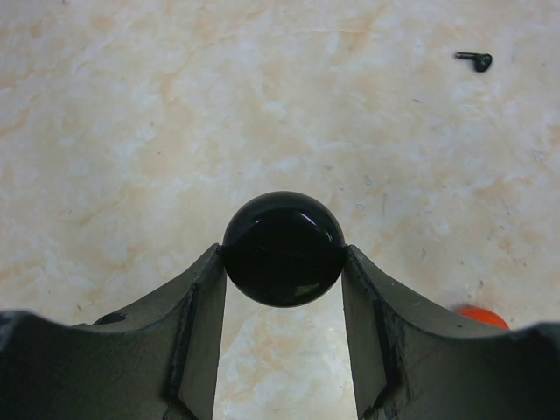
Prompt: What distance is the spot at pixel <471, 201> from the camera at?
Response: 302 millimeters from the camera.

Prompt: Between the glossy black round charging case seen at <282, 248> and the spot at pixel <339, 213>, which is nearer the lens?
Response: Should be the glossy black round charging case seen at <282, 248>.

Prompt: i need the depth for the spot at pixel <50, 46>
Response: The camera is 361 millimeters from the spot at pixel <50, 46>.

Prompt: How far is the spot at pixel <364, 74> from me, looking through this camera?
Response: Roughly 329 millimeters from the viewpoint.

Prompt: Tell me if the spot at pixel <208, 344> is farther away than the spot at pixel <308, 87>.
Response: no

